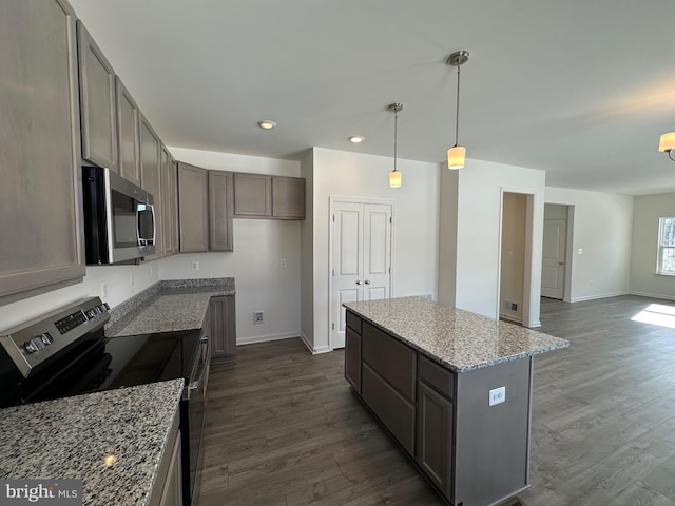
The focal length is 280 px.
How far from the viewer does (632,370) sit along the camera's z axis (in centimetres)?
325

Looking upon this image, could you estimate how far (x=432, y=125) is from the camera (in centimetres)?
286

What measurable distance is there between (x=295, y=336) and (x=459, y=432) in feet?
10.1

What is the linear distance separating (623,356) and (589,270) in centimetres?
414

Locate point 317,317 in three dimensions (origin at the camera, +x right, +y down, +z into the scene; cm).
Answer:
(-26, 87, 371)

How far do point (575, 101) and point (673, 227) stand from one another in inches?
301

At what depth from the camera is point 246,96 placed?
7.51 feet

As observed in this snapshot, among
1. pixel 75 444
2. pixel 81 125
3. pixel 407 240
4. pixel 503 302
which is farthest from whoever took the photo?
pixel 503 302

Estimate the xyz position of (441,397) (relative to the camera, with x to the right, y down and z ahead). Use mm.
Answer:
(569, 794, 1517)

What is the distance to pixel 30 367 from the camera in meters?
1.08

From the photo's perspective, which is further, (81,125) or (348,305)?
(348,305)

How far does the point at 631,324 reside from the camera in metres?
5.01

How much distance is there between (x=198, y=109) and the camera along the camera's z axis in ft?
8.25

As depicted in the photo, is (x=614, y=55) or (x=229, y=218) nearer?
(x=614, y=55)

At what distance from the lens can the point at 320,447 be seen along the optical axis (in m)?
2.04

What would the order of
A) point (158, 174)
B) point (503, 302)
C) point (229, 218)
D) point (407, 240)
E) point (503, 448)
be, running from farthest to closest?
1. point (503, 302)
2. point (407, 240)
3. point (229, 218)
4. point (158, 174)
5. point (503, 448)

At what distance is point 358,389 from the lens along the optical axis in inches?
100.0

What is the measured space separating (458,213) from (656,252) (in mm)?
6936

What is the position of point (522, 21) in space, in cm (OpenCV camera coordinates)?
(99, -124, 149)

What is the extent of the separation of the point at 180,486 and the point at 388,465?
1294 mm

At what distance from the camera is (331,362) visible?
3443mm

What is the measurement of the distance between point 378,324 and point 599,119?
118 inches

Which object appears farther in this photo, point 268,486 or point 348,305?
point 348,305
